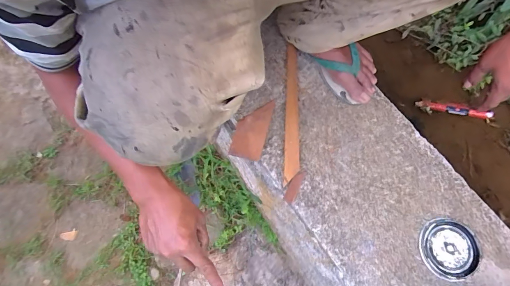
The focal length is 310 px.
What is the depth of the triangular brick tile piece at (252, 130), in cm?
62.2
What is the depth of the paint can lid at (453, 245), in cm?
55.0
